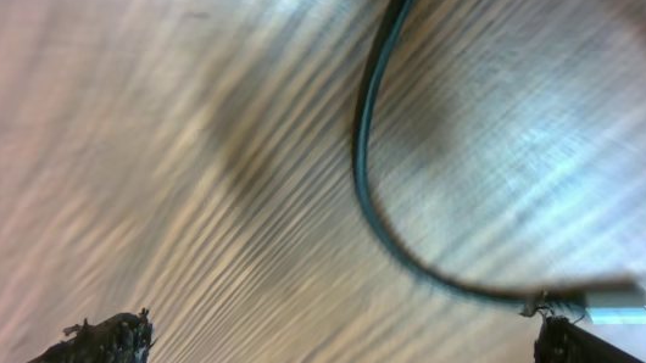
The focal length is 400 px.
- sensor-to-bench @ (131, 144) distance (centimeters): 14
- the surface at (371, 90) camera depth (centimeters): 12
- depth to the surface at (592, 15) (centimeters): 10
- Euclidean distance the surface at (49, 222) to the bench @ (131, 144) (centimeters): 6
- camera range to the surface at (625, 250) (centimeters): 13
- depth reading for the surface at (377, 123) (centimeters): 12
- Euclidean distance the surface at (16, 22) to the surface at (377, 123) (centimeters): 11
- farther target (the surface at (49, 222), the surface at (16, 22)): surface at (49, 222)
